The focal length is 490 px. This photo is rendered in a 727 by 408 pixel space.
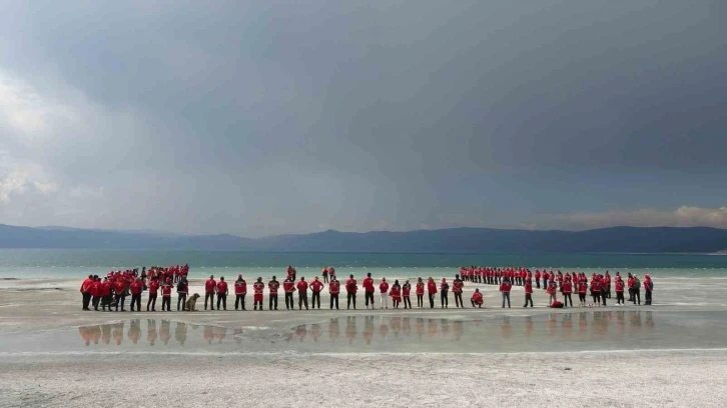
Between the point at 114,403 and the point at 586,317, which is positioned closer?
the point at 114,403

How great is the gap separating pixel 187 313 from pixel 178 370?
11851mm

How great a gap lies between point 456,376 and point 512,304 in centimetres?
1832

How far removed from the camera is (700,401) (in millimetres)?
9086

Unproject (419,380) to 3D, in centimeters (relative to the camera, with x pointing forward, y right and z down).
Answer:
(1059, 119, 378)

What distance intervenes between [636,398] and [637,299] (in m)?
23.5

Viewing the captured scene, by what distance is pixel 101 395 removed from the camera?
9438mm

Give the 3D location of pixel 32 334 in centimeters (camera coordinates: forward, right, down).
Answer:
(1675, -1120, 442)

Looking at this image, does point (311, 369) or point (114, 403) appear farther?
point (311, 369)

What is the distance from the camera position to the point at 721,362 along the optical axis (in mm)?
12586

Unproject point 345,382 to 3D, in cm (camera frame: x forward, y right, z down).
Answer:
(1041, -37, 376)

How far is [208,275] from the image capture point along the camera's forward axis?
67938mm

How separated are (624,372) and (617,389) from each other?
5.61 ft

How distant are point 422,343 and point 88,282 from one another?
17582mm

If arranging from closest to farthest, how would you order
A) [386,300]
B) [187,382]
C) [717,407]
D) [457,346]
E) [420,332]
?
[717,407], [187,382], [457,346], [420,332], [386,300]

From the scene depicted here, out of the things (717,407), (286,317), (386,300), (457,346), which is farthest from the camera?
(386,300)

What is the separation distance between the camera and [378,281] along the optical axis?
50062 mm

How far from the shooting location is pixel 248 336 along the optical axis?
53.7 ft

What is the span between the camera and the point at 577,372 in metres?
11.3

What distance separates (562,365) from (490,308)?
534 inches

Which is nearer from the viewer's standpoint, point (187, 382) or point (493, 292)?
point (187, 382)

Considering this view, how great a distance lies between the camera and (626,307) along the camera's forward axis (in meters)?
26.3

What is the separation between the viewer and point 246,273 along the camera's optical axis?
76.3m
